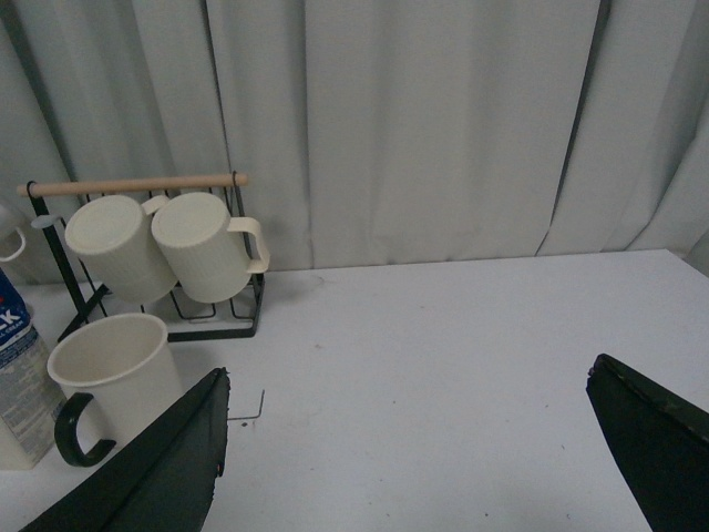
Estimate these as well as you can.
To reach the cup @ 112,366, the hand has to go left.
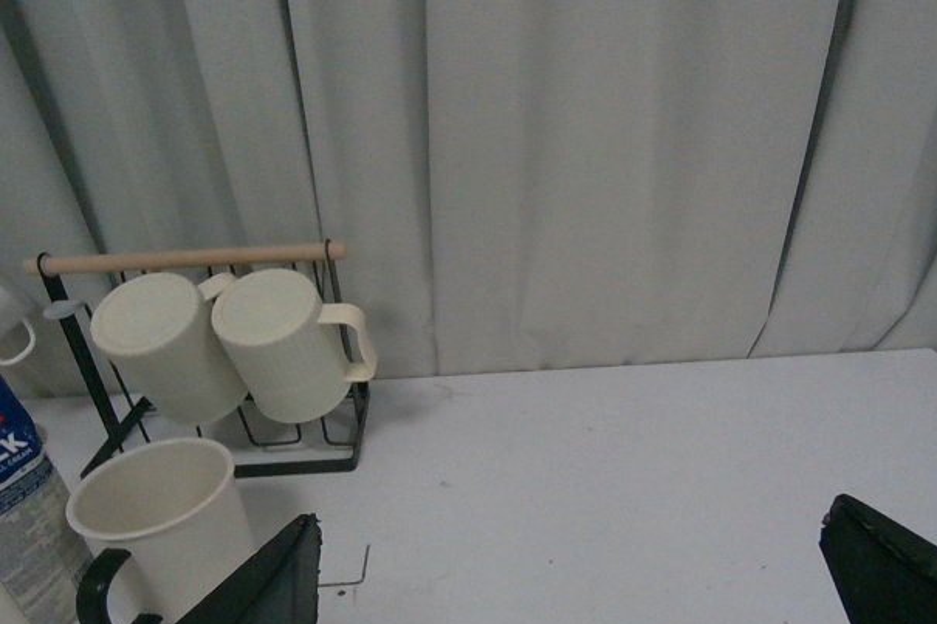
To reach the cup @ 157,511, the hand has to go left.
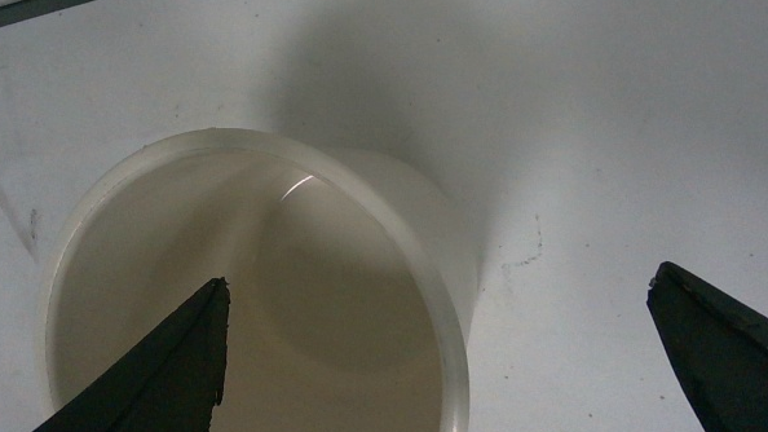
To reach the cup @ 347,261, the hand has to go left.
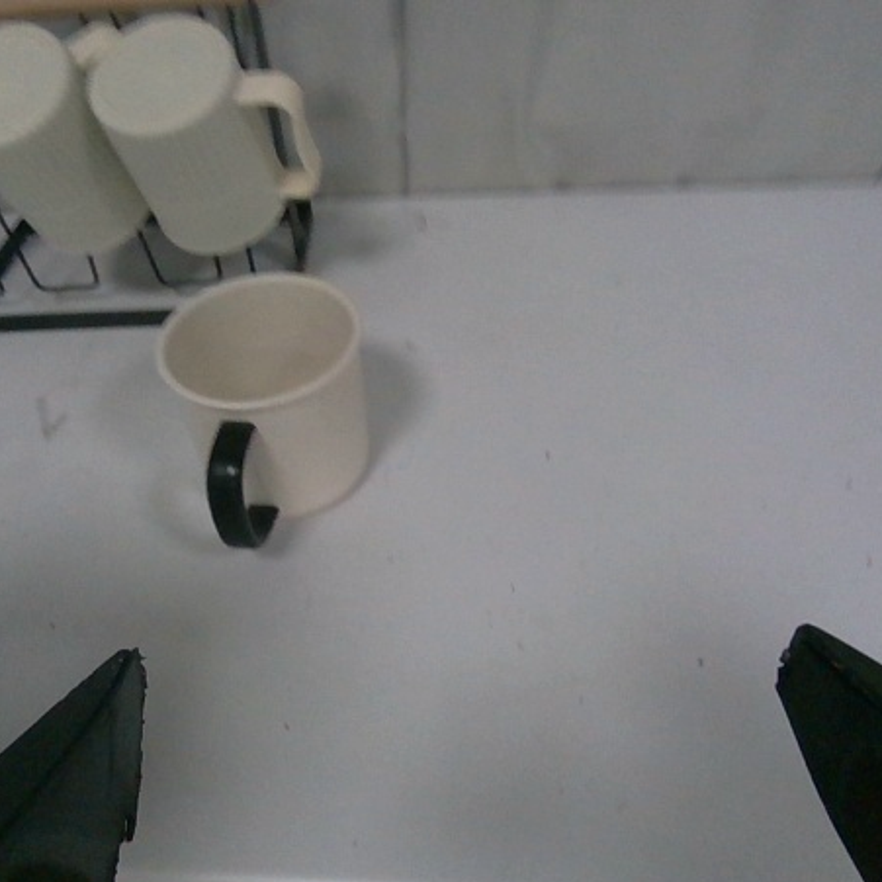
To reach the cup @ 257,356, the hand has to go left.
